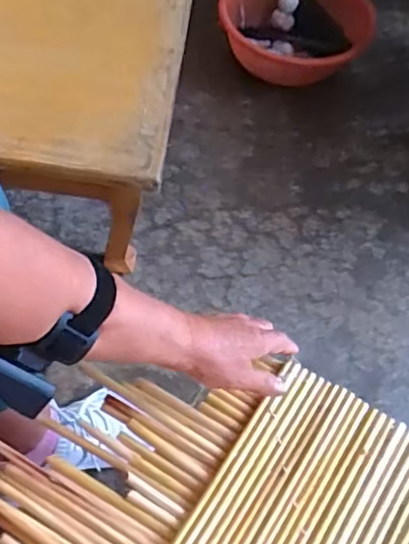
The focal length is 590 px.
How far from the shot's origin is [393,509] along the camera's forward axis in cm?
49.4

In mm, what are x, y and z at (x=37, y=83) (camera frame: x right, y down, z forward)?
(-215, -239, 765)

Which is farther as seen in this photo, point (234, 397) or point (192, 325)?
point (234, 397)

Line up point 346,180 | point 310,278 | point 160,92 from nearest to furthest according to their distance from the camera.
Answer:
point 160,92
point 310,278
point 346,180

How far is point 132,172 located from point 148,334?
30.9cm

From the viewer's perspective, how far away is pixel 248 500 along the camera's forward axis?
479 millimetres

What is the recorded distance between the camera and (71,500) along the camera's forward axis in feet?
1.522

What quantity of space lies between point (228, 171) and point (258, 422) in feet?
2.013

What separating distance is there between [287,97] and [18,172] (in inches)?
25.15

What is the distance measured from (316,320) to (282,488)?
1.398 ft

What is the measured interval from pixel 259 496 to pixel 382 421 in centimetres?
13.5

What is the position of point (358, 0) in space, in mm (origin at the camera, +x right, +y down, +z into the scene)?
(259, -464, 1136)

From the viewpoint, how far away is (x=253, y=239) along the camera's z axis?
3.184ft

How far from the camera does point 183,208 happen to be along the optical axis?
3.230 ft

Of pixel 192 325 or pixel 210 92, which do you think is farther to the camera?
pixel 210 92

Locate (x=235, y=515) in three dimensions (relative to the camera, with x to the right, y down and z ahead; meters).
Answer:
(0.025, 0.203, 0.470)

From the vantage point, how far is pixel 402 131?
45.32 inches

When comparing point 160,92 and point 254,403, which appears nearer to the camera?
point 254,403

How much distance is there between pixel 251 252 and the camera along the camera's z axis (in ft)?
3.108

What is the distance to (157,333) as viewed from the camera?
0.413 metres

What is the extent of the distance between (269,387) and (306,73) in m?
0.775

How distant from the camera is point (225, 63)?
1.175m

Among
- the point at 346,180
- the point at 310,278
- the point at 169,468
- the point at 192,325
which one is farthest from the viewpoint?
the point at 346,180
